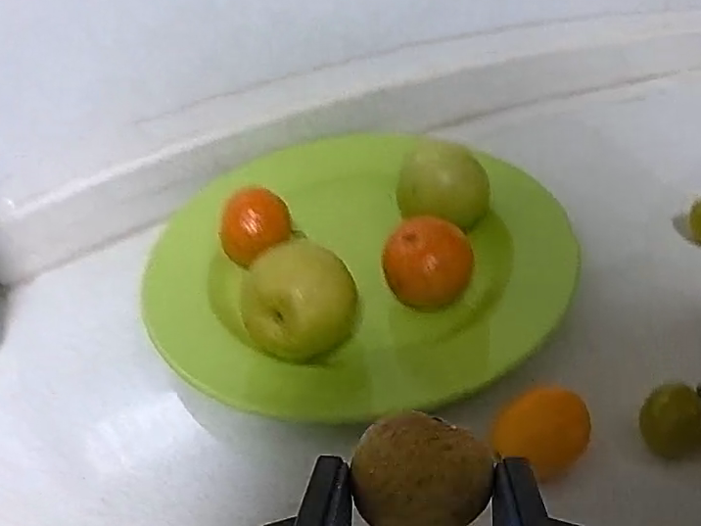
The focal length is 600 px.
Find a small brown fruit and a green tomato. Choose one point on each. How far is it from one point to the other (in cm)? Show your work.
Small brown fruit: at (424, 477), depth ≈ 10.9 cm
Green tomato: at (673, 421), depth ≈ 21.0 cm
Offset across the image ≈ 9.4 cm
Depth offset = 21.0 - 10.9 = 10.1 cm
Total distance = √(offset across the image² + depth offset²) = √(9.4² + 10.1²) = 13.8 cm
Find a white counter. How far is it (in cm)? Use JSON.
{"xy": [36, 518], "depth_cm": 20.5}
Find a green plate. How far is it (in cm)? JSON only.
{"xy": [524, 284], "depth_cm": 27.6}
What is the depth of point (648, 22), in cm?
47.0
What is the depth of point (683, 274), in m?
0.300
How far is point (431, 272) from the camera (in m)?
0.258
